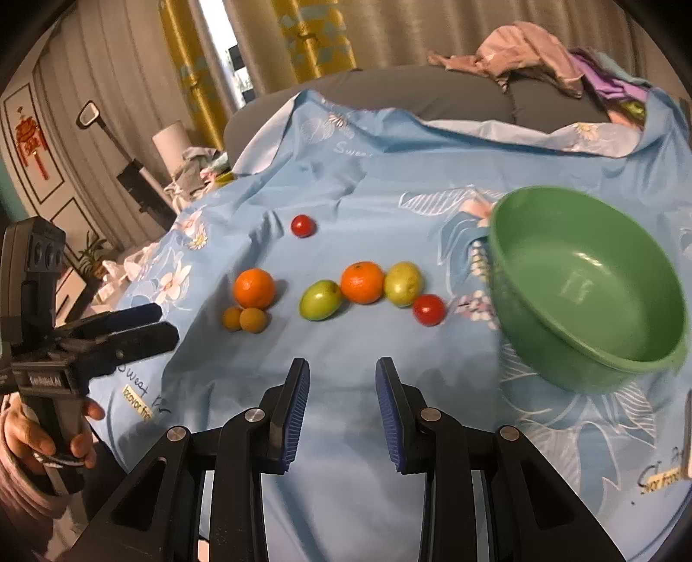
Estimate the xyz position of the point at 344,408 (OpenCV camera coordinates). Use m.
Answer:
(0.000, 0.075, 0.169)

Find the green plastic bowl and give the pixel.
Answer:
(606, 346)

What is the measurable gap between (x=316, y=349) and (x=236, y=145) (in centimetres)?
68.7

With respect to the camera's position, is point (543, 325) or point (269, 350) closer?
point (543, 325)

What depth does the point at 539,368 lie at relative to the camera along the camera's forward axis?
0.500ft

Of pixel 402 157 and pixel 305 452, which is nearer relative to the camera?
pixel 305 452

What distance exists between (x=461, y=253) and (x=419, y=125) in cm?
39.2

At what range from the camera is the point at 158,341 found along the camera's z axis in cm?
12.2

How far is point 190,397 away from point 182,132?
123.2 centimetres

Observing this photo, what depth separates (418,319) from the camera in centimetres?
22.1

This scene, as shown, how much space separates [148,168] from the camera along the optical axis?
3.628ft

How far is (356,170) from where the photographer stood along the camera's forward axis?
0.45 m

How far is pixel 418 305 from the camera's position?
0.711 ft

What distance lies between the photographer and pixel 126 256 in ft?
5.41

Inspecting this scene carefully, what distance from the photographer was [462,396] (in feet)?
0.49

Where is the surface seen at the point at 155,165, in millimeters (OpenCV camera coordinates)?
(-1080, -746, 1101)

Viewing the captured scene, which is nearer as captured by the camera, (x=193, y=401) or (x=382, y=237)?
(x=193, y=401)

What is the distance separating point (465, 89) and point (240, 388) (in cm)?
66.6
